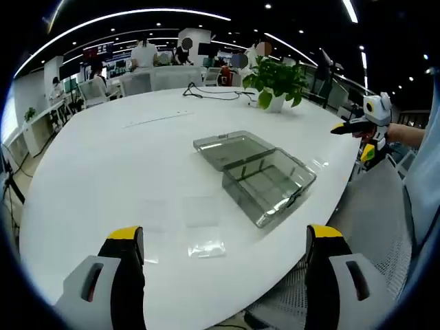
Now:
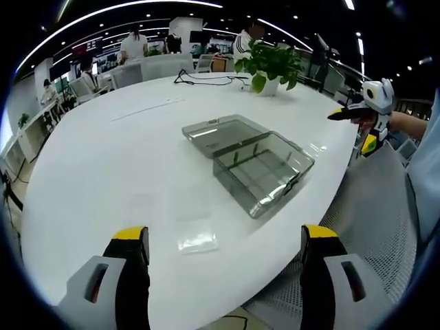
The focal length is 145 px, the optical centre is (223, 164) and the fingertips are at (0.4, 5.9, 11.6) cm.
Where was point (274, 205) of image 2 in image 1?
[278, 217]
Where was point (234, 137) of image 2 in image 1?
[242, 152]
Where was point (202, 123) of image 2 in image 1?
[212, 137]
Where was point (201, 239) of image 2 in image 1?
[210, 246]
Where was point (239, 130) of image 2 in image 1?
[247, 146]
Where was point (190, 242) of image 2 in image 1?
[199, 248]
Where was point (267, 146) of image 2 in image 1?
[272, 161]
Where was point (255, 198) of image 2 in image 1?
[262, 209]
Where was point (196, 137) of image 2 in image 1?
[205, 150]
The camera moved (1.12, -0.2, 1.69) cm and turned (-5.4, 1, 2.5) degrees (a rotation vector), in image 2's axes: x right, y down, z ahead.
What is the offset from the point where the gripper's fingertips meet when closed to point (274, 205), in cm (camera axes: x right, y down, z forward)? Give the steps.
In image 1: (278, 217)
Lens distortion: small
Corrected for the turn = (278, 217) rotated by (5.4, -1, -2.5) degrees = (276, 199)
Parallax in y = 199 − 205 = -6 px, too small to triangulate
Depth by eye ≈ 21.7 cm
Right of the camera ≈ 8.2 cm
Down from the camera ≈ 6.7 cm
From the fingertips = (right, down, depth) − fingertips = (8.2, 6.7, 21.7) − (0.4, 5.9, 11.6) = (7.8, 0.8, 10.1) cm
Is that point where the fingertips would close? no
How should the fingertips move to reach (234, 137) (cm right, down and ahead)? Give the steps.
In image 1: (242, 152)
Lens distortion: small
Corrected for the turn = (242, 152) rotated by (5.4, -1, -2.5) degrees = (239, 137)
Parallax in x = 239 − 234 = 5 px, too small to triangulate
Depth by eye ≈ 29.4 cm
Right of the camera = (x − centre x) × depth / focal length = (234 − 223) × 29.4 / 145 = 2.2 cm
Down from the camera = (y − centre y) × depth / focal length = (137 − 164) × 29.4 / 145 = -5.5 cm
From the fingertips = (right, down, depth) − fingertips = (2.2, -5.5, 29.4) − (0.4, 5.9, 11.6) = (1.8, -11.4, 17.8) cm
Is that point where the fingertips would close? no
